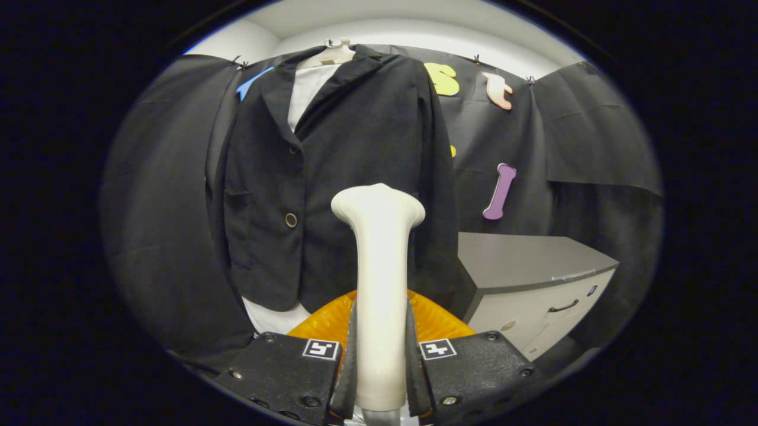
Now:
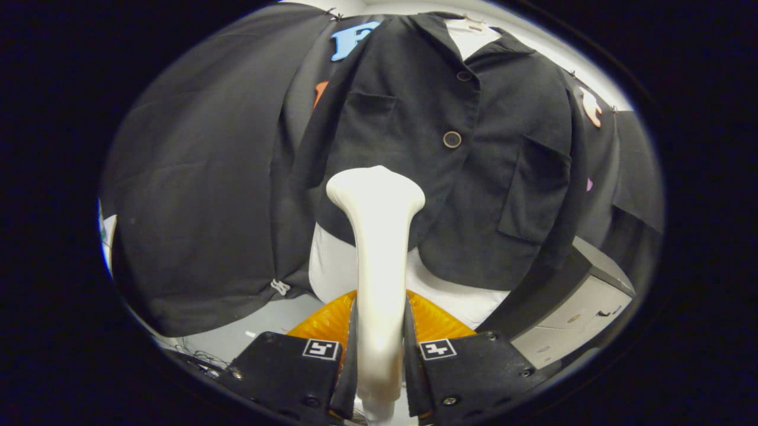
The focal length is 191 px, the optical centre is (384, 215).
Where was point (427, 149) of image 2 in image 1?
[274, 234]
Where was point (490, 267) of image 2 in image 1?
hidden
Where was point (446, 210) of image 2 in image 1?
[304, 275]
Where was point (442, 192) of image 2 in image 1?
[293, 264]
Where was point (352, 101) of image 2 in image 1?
[226, 200]
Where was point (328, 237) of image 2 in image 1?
[250, 303]
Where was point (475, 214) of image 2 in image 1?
[326, 274]
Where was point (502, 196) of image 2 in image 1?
[342, 256]
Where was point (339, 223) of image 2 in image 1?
[249, 293]
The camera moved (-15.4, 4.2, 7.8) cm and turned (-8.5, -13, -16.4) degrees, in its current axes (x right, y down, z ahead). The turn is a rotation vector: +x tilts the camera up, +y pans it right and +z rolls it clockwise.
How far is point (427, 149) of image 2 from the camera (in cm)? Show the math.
Match in image 1: (274, 234)
Lens distortion: too large to triangulate
Depth ≈ 20.8 cm
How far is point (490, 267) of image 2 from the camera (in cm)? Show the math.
Match in image 1: hidden, so can't triangulate
Depth ≈ 21.4 cm
